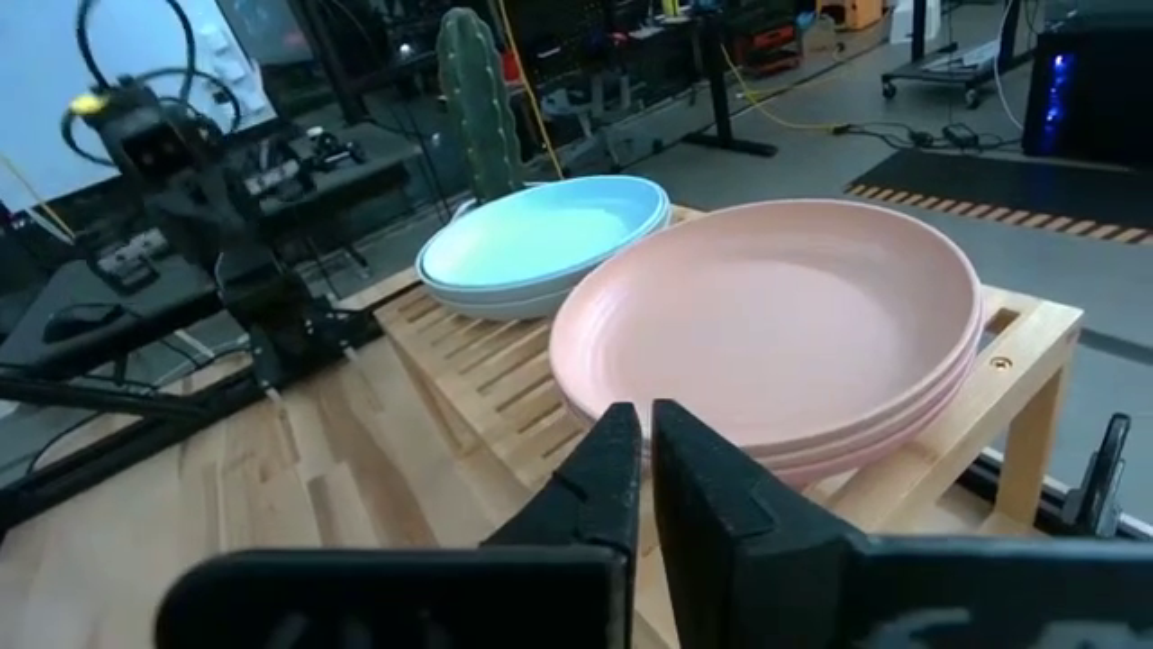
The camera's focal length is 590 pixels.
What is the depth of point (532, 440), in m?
0.312
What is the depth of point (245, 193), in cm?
50.3
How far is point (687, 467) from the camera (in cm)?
7.7
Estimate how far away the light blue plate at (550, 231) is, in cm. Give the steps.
Physical size ≈ 19.2 cm
Edge pixels: (425, 276), (662, 190)
Apparent size = √((662 - 425)² + (276 - 190)²) = 252 px
Depth = focal length · physical size / apparent size = 590 · 19.2 / 252 = 45.0 cm
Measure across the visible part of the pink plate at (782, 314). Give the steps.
Physical size ≈ 18.9 cm
Edge pixels: (553, 327), (977, 327)
Apparent size = 977 - 553 = 424 px
